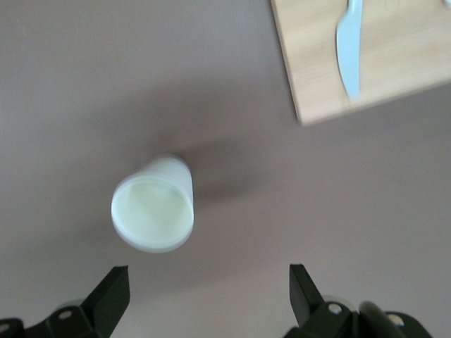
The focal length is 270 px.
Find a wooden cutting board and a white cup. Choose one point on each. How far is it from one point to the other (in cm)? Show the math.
Wooden cutting board: at (406, 33), depth: about 26.1 cm
White cup: at (152, 210), depth: about 30.3 cm
Difference in the image plane: about 31.1 cm
Depth difference = 30.3 - 26.1 = 4.2 cm
Total distance = sqrt(difference in the image plane^2 + depth difference^2) = sqrt(31.1^2 + 4.2^2) = 31.4 cm
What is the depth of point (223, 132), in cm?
30.4
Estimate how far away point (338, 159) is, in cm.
31.9
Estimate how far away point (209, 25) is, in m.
0.27
